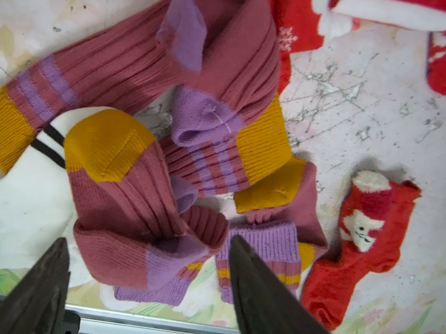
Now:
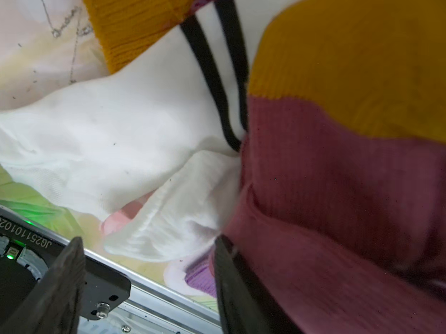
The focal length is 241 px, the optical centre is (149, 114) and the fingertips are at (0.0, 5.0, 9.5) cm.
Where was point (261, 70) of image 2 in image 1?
[68, 159]
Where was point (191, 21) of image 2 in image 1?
[35, 141]
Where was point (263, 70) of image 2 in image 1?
[68, 158]
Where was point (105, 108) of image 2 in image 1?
[10, 194]
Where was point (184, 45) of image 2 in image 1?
[37, 151]
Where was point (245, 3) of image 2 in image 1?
[59, 126]
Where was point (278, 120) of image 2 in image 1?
[81, 181]
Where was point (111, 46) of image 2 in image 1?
[0, 161]
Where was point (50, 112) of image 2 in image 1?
out of view
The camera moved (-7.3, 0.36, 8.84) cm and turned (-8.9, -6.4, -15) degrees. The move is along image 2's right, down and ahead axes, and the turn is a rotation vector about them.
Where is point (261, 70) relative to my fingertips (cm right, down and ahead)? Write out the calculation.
In image 1: (68, 159)
Lens distortion: small
Without the rotation = (68, 159) rotated by (8.9, 6.4, 15) degrees = (94, 103)
Parallax in x = 94 − 261 = -167 px
Pixels from centre = 94 − 149 = -55 px
Depth = (focal length × move right − pixels from centre × move ahead) ÷ parallax = (241 × (-7.3) − (-55) × 8.84) ÷ (-167) = (-1759.3 − (-486.2)) ÷ (-167) = -1273.1 ÷ (-167) = 7.6 cm
Right of the camera = (x − centre x) × depth ÷ focal length = (261 − 149) × 7.6 ÷ 241 = 3.5 cm
Down from the camera = (y − centre y) × depth ÷ focal length = (70 − 114) × 7.6 ÷ 241 = -1.4 cm
From the fingertips = (right, down, depth) − fingertips = (3.5, -1.4, 7.6) − (0.0, 5.0, 9.5) = (3.5, -6.4, -1.9) cm
Between the fingers? no
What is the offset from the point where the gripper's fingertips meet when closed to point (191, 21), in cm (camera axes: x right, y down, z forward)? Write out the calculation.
In image 1: (35, 141)
Lens distortion: small
Without the rotation = (35, 141) rotated by (8.9, 6.4, 15) degrees = (68, 78)
Parallax in x = 68 − 191 = -123 px
Pixels from centre = 68 − 149 = -81 px
Depth = (focal length × move right − pixels from centre × move ahead) ÷ parallax = (241 × (-7.3) − (-81) × 8.84) ÷ (-123) = (-1759.3 − (-716.04)) ÷ (-123) = -1043.26 ÷ (-123) = 8.5 cm
Right of the camera ≈ 1.5 cm
Down from the camera ≈ -3.1 cm
From the fingertips = (right, down, depth) − fingertips = (1.5, -3.1, 8.5) − (0.0, 5.0, 9.5) = (1.5, -8.1, -1.0) cm
Between the fingers? no
